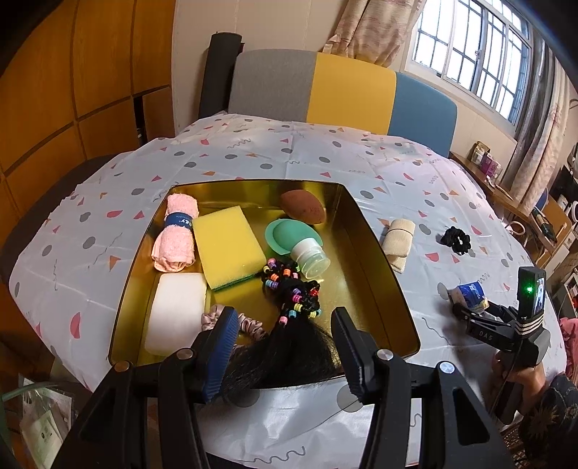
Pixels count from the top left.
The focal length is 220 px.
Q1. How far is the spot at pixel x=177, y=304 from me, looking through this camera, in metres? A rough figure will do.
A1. ~0.21 metres

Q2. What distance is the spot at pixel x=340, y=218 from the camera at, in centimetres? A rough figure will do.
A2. ~35 centimetres

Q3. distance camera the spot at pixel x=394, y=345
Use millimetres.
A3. ~202 millimetres

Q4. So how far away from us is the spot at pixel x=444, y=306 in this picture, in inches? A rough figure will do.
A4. ~10 inches

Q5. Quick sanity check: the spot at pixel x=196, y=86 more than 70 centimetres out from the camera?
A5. yes

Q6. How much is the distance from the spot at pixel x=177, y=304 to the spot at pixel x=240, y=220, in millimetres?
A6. ~130 millimetres

